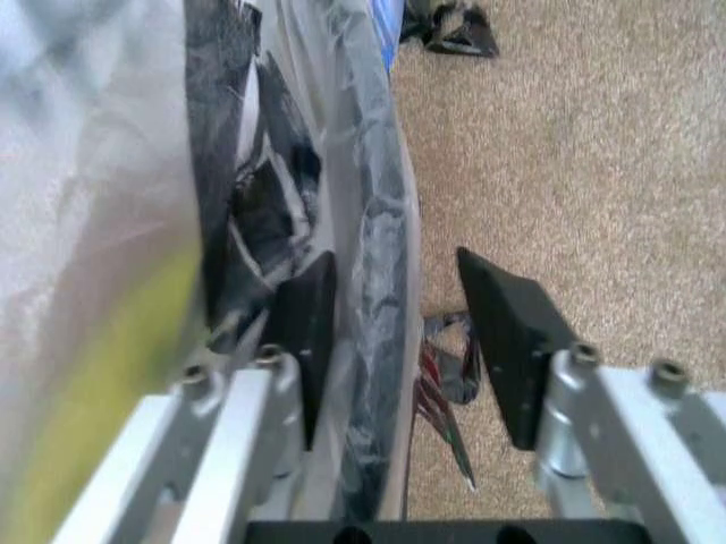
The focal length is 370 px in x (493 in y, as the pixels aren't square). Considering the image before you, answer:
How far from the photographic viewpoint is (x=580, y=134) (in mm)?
324

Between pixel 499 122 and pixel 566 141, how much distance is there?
0.192ft

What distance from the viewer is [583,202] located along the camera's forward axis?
1.038ft

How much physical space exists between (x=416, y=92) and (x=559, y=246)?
0.168 metres

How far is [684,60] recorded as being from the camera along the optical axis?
0.315 metres

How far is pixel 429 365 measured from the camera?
320 mm

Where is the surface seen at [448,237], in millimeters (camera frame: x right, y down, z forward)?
(80, -26, 333)

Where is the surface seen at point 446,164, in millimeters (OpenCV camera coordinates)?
(80, -77, 342)

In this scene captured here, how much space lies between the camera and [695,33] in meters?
0.316

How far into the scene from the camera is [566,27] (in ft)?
1.100

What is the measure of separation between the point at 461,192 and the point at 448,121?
2.10 inches

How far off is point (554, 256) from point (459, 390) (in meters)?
0.118

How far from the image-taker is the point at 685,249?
298 millimetres

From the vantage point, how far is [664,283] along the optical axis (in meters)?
0.297
